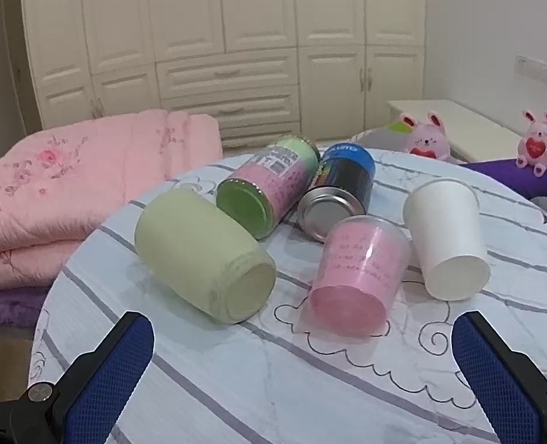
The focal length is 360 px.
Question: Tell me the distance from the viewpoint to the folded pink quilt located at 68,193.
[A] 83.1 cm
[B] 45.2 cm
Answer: A

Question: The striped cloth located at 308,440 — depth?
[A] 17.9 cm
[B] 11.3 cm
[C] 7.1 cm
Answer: A

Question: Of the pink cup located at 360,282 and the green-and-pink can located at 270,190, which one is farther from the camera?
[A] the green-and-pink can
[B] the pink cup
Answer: A

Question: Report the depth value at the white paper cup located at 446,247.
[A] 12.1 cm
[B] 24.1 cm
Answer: B

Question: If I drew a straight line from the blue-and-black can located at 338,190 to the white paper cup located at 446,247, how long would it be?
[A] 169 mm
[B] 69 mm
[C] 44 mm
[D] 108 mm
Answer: D

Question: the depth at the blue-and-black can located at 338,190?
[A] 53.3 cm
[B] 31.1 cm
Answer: B

